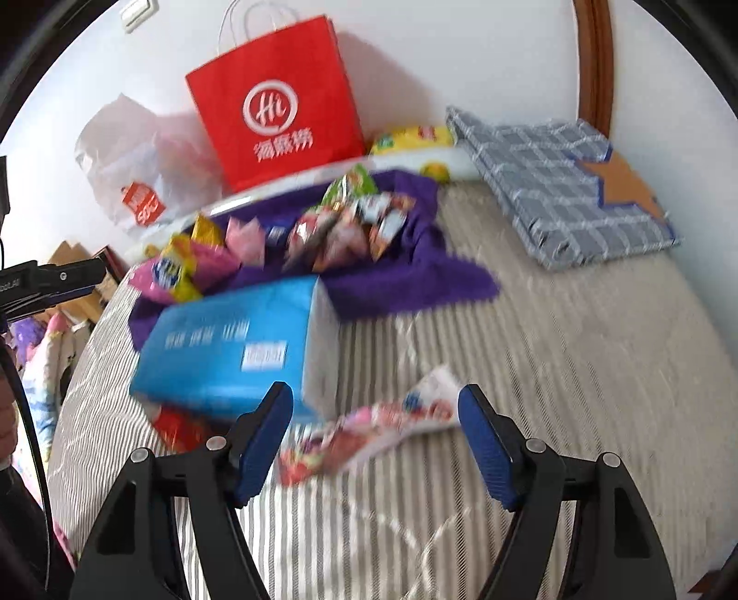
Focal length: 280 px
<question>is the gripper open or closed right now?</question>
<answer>the gripper is open.</answer>
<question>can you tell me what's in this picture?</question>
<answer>a gripper with blue-padded fingers reaches over a striped cloth surface holding a blue box, a purple cloth with colorful wrapped snacks, a red paper bag, a plastic bag and a folded grey checked cloth with a star on it.</answer>
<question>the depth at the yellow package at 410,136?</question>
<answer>approx. 38.5 cm</answer>
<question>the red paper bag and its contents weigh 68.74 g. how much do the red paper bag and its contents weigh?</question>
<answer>they weigh 68.74 g.</answer>
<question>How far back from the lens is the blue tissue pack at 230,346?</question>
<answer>approx. 15.3 cm</answer>
